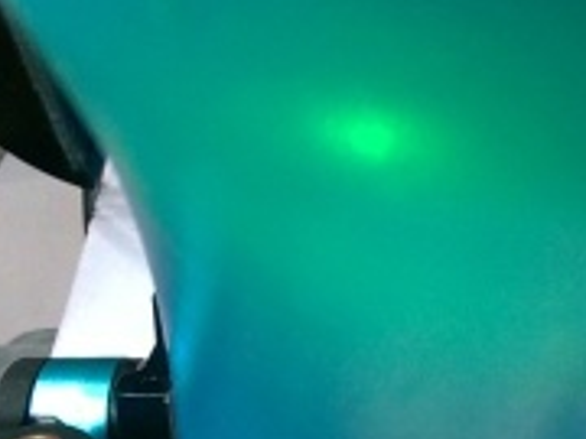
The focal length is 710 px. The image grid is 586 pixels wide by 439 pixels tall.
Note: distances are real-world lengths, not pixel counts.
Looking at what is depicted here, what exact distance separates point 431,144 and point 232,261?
0.02m

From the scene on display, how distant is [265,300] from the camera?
0.05 meters

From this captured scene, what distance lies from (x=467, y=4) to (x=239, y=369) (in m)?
0.03

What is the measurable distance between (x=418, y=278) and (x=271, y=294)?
0.44 inches

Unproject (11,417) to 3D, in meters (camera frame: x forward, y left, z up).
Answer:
(0.080, 0.032, -0.023)

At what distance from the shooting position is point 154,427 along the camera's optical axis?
81 millimetres

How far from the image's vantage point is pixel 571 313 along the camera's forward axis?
49mm

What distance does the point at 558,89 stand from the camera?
0.142 feet

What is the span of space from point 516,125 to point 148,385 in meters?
0.06

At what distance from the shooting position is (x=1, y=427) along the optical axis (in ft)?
0.26

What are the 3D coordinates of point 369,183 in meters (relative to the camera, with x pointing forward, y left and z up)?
(0.047, -0.005, 0.002)

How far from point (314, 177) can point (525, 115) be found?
0.01 m

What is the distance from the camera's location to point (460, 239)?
1.87 inches

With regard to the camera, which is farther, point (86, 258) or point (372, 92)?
point (86, 258)

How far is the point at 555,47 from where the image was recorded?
0.139 ft

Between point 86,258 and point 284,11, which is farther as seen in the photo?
point 86,258

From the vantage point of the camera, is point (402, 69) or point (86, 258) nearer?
point (402, 69)

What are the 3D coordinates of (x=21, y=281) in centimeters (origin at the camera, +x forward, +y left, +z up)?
(149.1, 56.8, -13.2)

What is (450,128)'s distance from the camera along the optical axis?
45 mm

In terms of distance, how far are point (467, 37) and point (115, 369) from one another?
61 millimetres

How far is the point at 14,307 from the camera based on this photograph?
143.5 cm
